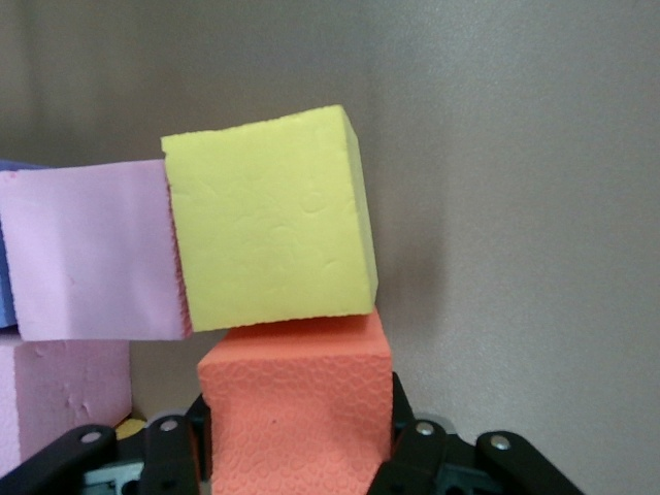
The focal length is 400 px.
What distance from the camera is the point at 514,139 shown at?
0.166 metres

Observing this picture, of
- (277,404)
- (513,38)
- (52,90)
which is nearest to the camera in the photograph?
(277,404)

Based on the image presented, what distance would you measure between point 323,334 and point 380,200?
0.236 ft

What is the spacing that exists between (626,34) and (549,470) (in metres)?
0.164

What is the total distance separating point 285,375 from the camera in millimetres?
117

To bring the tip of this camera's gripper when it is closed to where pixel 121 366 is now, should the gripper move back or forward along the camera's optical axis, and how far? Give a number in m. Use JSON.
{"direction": "forward", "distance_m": 0.029}

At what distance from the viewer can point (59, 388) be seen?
6.16 inches

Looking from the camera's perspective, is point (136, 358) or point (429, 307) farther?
point (136, 358)

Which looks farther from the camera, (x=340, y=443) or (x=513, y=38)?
(x=513, y=38)

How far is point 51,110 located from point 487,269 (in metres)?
0.218

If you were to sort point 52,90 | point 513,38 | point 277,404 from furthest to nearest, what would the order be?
point 52,90 > point 513,38 > point 277,404

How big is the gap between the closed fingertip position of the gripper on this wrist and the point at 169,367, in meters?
0.079

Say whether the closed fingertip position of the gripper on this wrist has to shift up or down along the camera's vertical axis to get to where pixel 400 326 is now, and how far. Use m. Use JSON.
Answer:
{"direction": "up", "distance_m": 0.028}

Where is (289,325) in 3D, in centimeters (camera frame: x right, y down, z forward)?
(-1.5, 2.6, 14.0)

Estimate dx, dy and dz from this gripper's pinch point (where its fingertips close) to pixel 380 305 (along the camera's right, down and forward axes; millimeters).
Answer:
(31, -38, 17)

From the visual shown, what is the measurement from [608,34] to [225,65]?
15.9 cm

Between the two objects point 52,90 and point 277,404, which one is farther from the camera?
point 52,90

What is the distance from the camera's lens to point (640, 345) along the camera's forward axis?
16.8 cm

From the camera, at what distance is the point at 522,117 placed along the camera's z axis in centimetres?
16.5

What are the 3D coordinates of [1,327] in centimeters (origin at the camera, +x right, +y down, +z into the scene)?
(-11.6, 2.6, 13.8)

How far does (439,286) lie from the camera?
177 mm

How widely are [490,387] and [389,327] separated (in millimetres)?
52

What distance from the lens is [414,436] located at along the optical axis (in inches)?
4.36

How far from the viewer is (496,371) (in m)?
0.178

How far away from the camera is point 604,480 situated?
0.176 meters

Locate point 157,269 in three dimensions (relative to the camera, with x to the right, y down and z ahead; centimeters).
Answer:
(-5.7, 0.6, 12.8)

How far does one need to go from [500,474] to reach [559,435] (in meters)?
0.104
